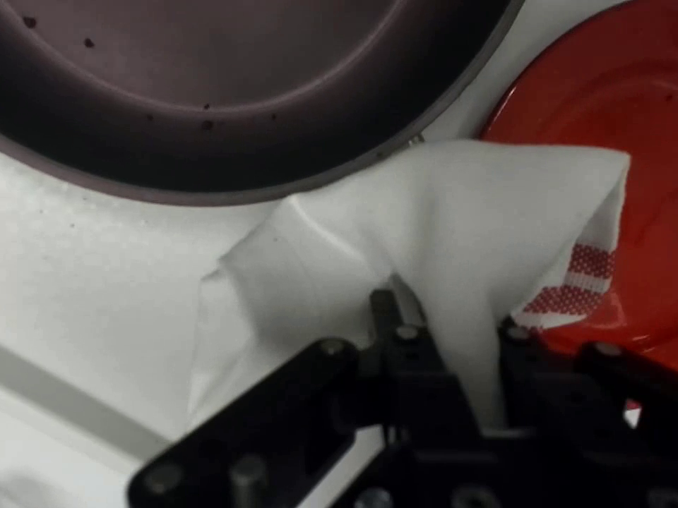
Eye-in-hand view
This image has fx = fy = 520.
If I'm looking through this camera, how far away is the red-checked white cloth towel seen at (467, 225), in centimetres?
Approximately 15.0 cm
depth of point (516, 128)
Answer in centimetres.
Approximately 30.3 cm
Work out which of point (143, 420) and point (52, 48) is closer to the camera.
Point (52, 48)
